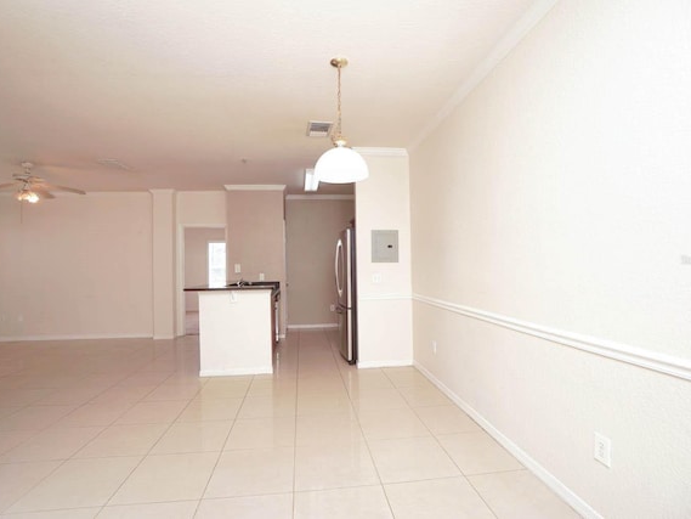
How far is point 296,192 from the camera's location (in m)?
6.82

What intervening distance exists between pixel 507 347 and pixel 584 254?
899 mm

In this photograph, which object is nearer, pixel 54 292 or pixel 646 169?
pixel 646 169

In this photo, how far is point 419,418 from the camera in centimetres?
286

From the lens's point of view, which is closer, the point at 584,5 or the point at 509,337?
the point at 584,5

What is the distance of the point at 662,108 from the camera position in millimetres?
1306

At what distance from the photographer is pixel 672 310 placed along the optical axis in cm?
129

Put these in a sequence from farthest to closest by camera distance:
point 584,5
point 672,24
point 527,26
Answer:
point 527,26
point 584,5
point 672,24

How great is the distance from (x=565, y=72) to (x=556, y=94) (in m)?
0.10

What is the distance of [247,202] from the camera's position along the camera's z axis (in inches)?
243

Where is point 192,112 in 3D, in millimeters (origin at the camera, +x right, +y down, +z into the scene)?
(-1399, -1341, 3199)

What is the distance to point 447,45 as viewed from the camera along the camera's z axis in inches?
89.6

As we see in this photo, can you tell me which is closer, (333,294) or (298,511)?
(298,511)

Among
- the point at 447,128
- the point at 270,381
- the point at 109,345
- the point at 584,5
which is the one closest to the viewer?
the point at 584,5

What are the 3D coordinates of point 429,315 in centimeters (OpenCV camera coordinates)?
(89, 60, 378)

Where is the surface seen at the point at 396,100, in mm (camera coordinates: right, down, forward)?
(436, -1366, 3031)

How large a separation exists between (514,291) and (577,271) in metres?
0.54

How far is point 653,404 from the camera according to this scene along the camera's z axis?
4.49 feet

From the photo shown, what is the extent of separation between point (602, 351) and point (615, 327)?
0.43ft

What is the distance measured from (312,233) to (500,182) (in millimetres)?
5120

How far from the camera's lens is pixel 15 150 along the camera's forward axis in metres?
4.10

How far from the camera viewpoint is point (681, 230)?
1.25 meters

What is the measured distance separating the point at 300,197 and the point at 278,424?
5.05 meters
